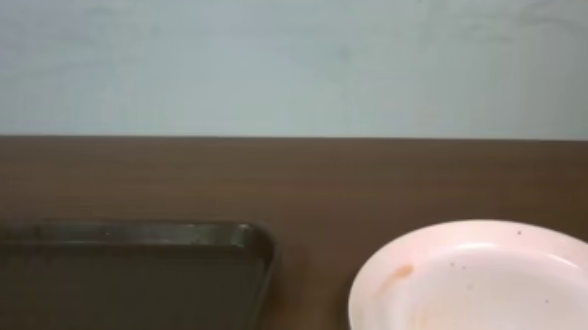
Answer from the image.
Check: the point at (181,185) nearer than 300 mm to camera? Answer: no
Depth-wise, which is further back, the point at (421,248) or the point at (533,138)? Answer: point at (533,138)
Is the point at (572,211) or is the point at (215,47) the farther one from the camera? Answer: point at (215,47)
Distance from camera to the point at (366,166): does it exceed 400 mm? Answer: yes
